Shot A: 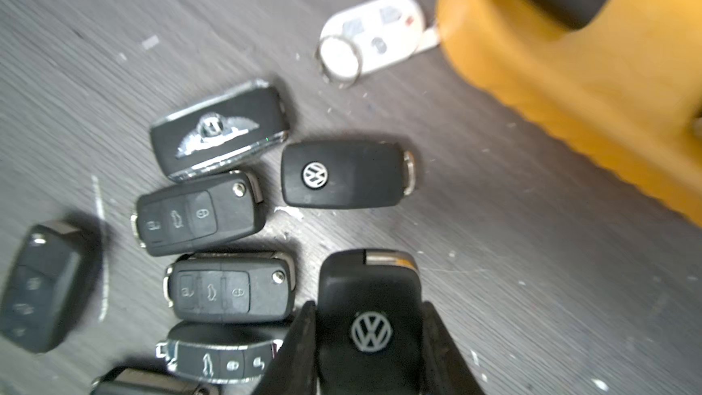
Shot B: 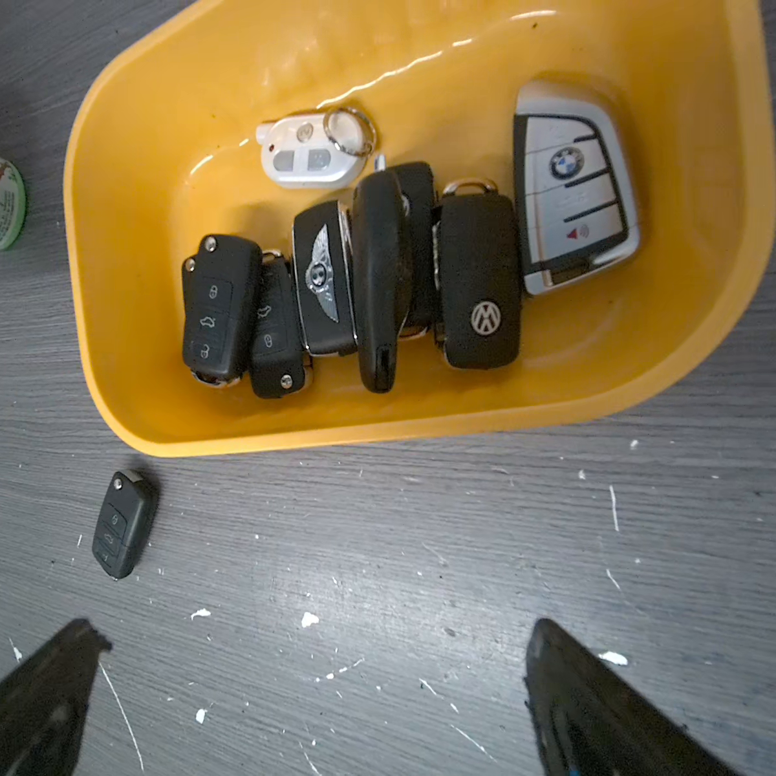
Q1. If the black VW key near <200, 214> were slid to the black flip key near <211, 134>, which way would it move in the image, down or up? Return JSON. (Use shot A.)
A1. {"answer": "up"}

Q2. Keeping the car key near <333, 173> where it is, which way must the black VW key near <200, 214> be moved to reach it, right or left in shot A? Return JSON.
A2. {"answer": "right"}

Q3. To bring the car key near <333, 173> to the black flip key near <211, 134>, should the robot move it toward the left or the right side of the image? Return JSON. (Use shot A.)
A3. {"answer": "left"}

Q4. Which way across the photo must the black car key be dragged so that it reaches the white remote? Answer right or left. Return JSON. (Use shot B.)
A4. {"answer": "right"}

